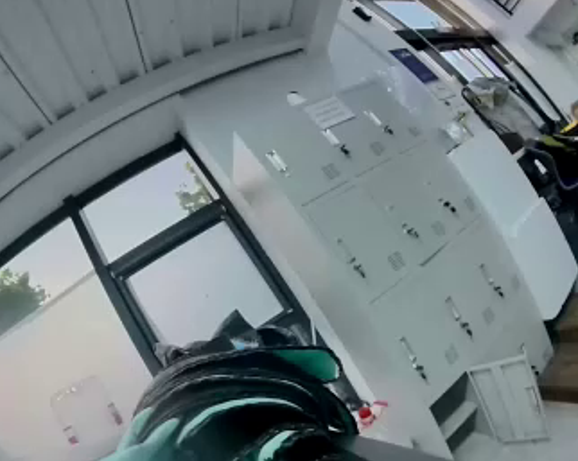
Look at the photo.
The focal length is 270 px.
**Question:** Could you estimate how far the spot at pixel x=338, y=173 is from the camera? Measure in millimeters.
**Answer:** Roughly 1155 mm

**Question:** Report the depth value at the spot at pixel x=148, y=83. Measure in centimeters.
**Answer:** Roughly 156.6 cm

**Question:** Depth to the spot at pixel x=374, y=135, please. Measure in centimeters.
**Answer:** Roughly 128.0 cm

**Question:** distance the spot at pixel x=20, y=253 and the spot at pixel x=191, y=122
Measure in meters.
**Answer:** Roughly 1.523 m

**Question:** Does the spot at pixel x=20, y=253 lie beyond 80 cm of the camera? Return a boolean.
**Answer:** True

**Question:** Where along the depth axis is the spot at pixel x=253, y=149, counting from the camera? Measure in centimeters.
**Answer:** Roughly 112.6 cm

